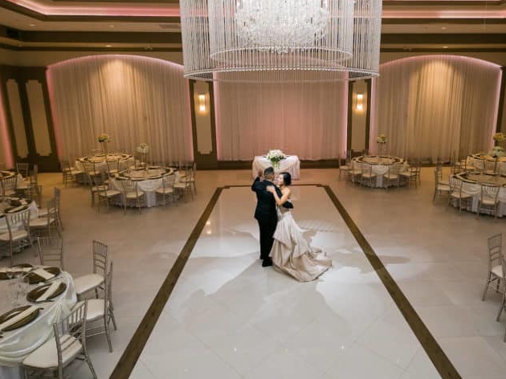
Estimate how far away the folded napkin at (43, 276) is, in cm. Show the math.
Edges: (28, 275), (58, 274)
True span ≈ 32.6 cm
Span in pixels = sqrt((58 - 28)^2 + (275 - 274)^2) = 30 px
Focal length ≈ 340 px
Distance from the camera = focal length * true span / span in pixels = 340 * 32.6 / 30 = 369.5 cm
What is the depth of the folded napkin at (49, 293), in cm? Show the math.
Edges: (61, 282), (42, 302)
True span ≈ 26.6 cm
Span in pixels = sqrt((61 - 42)^2 + (302 - 282)^2) = 28 px
Distance from the camera = focal length * true span / span in pixels = 340 * 26.6 / 28 = 323.0 cm
